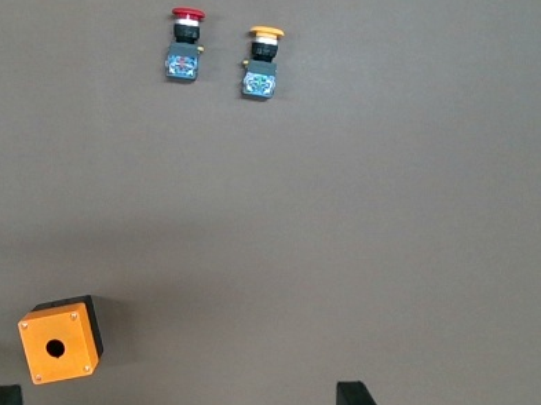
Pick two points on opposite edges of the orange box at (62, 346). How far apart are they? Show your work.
Physical size ≈ 8.9 cm
Endpoints: (53, 303), (69, 378)
Size in the image = √((69 - 53)² + (378 - 303)²) = 77 px
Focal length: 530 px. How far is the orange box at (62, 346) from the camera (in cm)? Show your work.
Distance from the camera = focal length × physical size / size in the image = 530 × 8.9 / 77 = 61.3 cm
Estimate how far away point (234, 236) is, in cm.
65.1
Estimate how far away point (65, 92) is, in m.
0.63
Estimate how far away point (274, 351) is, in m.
0.67
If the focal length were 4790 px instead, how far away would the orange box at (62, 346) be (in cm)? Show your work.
Distance from the camera = focal length × physical size / size in the image = 4790 × 8.9 / 77 = 553.6 cm
